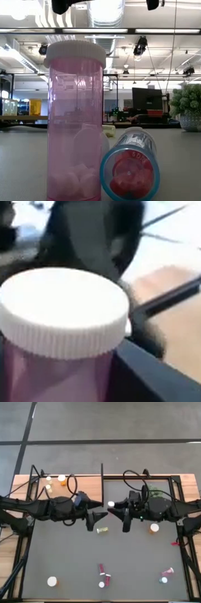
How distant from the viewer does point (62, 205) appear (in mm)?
194

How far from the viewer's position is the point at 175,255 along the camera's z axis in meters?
0.896

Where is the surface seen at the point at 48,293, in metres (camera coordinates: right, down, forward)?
(-0.010, -0.002, 0.089)

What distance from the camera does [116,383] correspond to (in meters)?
0.094

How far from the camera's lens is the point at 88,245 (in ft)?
0.609

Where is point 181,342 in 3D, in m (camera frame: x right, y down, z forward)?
(0.098, 0.051, 0.598)

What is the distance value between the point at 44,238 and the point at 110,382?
0.117 meters

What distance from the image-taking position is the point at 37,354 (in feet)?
0.267

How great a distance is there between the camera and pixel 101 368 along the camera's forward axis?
0.089 meters

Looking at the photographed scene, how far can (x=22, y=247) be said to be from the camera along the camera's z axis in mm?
198

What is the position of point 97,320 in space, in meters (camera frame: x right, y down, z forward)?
(-0.001, 0.003, 0.082)

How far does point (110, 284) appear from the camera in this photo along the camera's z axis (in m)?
0.096

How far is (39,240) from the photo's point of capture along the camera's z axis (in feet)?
0.670
